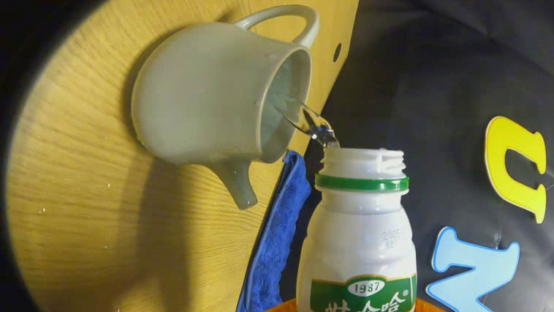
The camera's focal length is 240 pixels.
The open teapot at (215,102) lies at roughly 3.5 inches from the camera.
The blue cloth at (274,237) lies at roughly 14.3 inches from the camera.
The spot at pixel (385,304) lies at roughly 2.5 inches from the camera.
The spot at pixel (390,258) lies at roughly 2.7 inches from the camera.
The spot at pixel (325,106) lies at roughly 23.3 inches from the camera.
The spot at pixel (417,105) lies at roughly 21.1 inches from the camera.
